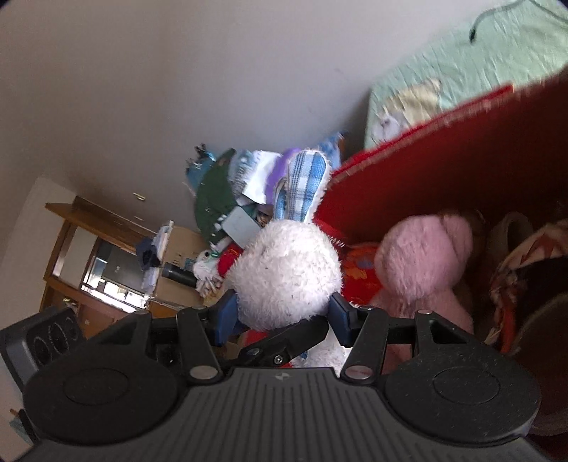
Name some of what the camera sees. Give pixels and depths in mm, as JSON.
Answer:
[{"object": "wooden cabinet", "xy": [88, 249], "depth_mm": 3248}, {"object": "pink plush toy", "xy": [422, 263], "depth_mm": 138}, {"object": "red box", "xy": [408, 171], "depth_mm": 174}]

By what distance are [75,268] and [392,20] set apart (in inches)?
169.63

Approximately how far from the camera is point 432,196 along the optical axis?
0.612ft

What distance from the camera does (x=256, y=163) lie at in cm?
67.3

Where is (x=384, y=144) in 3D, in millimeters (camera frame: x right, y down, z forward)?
(71, -61, 171)

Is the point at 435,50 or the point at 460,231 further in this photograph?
the point at 435,50

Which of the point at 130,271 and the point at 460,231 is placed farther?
the point at 130,271

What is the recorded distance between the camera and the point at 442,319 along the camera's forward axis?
78mm

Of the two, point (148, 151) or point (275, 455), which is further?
point (148, 151)

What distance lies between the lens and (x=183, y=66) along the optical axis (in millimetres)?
559

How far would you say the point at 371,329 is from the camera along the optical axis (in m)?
0.077

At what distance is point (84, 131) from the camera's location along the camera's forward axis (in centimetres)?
92.0

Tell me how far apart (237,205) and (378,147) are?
47.4cm

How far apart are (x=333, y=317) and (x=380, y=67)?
52.8cm

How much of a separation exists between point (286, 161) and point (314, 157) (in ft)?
1.455

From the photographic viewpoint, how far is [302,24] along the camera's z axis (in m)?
0.405

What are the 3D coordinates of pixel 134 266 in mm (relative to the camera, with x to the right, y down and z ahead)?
(-2214, 529, 3458)

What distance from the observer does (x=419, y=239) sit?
14.4 cm
